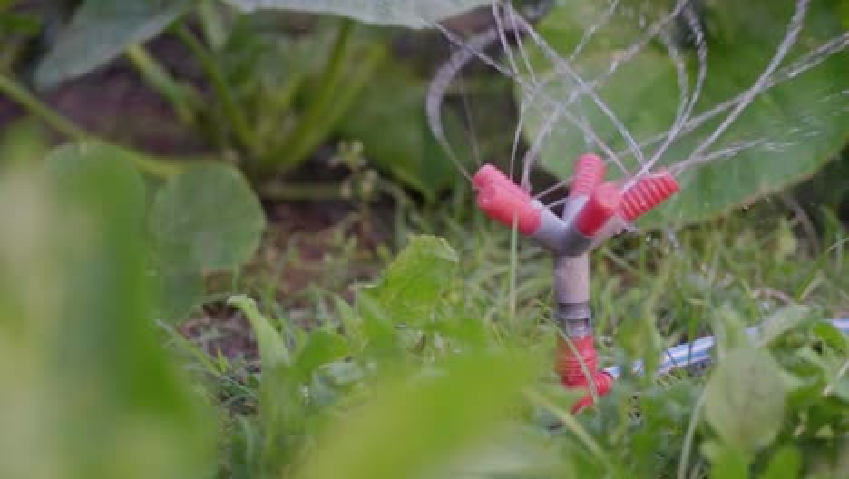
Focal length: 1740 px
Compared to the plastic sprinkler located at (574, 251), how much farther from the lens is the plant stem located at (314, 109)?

about 645 mm

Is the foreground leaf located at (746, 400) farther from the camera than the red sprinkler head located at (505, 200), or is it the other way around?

the red sprinkler head

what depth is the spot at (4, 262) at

about 526 mm

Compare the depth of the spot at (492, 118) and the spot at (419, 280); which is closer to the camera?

the spot at (419, 280)

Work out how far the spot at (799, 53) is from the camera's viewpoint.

about 1017 mm

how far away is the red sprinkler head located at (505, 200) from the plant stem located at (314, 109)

about 674 mm

